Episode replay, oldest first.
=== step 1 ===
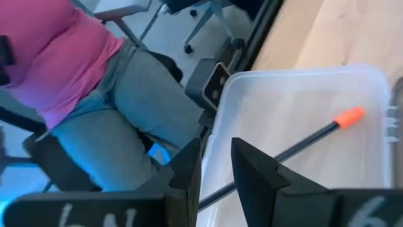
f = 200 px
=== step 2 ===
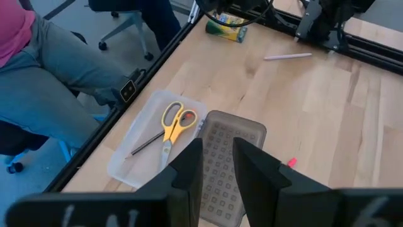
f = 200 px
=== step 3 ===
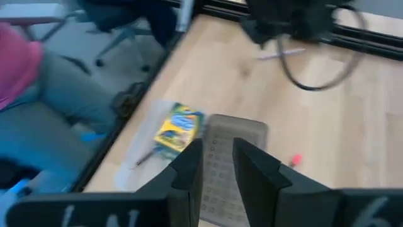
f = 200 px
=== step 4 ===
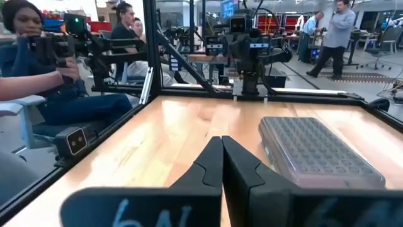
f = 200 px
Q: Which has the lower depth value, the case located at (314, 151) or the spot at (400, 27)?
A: the case located at (314, 151)
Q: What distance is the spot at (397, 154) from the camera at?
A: 41.9 centimeters
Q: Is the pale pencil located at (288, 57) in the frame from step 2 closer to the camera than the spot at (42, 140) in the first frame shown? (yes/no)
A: yes
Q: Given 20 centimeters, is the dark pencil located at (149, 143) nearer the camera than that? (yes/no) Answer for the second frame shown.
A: no
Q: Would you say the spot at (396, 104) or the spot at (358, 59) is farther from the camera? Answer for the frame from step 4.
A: the spot at (358, 59)
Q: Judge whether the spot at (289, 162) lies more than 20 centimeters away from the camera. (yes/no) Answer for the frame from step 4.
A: yes
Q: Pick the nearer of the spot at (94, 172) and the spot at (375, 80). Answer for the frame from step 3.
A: the spot at (94, 172)
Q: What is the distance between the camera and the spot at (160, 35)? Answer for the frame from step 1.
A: 185.2 centimeters
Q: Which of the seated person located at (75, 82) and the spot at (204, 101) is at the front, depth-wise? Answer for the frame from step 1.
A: the spot at (204, 101)
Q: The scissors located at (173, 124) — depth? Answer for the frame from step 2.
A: 46.5 centimeters
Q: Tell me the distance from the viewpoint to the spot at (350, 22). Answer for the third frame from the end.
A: 67.4 centimeters
